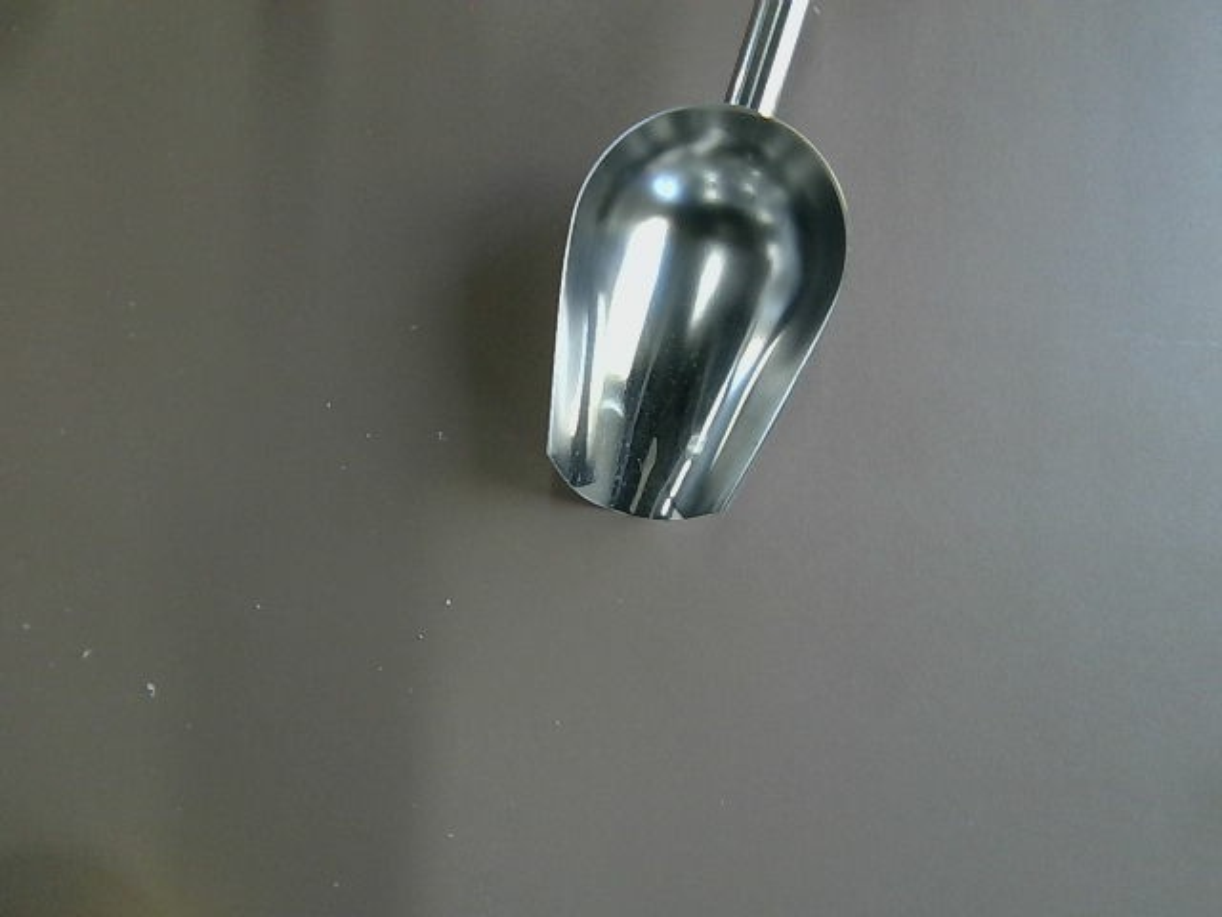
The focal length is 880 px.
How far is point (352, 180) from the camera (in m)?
0.338
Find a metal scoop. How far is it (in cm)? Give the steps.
Position in the image: (707, 234)
Opposite edges: (569, 234), (840, 276)
Apparent span = sqrt((840 - 569)^2 + (276 - 234)^2) = 274 px
Physical span ≈ 9.6 cm
Depth = focal length * physical span / apparent span = 880 * 9.6 / 274 = 30.8 cm
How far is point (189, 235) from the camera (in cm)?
33.4
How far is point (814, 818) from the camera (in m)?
0.339
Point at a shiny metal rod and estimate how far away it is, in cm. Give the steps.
Position in the image: (770, 42)
Opposite edges: (742, 43), (791, 60)
Apparent span = sqrt((791 - 742)^2 + (60 - 43)^2) = 52 px
Physical span ≈ 1.8 cm
Depth = focal length * physical span / apparent span = 880 * 1.8 / 52 = 30.5 cm
